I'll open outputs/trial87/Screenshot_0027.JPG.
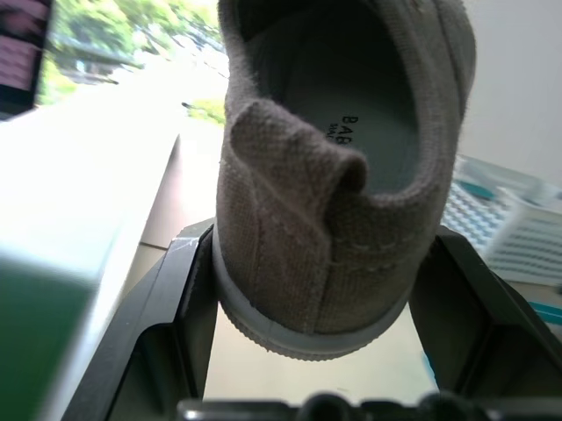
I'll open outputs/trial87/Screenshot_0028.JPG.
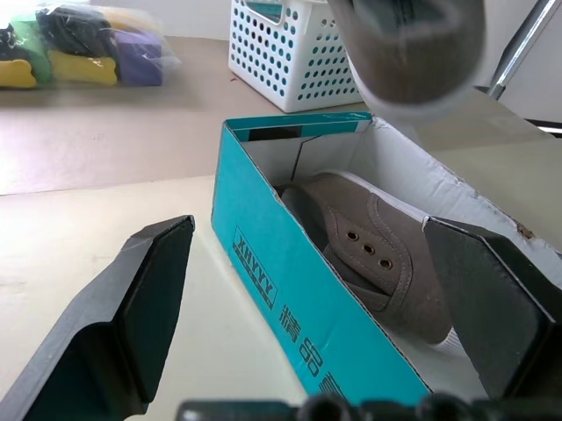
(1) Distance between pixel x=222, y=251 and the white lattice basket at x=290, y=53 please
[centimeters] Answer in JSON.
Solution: {"estimate_cm": 26.1}
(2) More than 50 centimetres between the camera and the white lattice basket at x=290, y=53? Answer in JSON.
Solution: {"estimate": false}
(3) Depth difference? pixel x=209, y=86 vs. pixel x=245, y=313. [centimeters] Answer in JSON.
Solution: {"estimate_cm": 24.6}
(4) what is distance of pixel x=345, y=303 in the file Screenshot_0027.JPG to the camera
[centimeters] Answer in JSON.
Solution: {"estimate_cm": 6.1}
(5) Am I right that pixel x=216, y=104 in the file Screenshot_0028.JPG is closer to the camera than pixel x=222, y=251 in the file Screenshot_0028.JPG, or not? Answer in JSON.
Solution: {"estimate": false}
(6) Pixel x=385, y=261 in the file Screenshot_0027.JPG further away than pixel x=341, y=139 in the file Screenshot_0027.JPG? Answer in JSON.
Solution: {"estimate": false}
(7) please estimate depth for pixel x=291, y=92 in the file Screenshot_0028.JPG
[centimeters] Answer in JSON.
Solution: {"estimate_cm": 42.1}
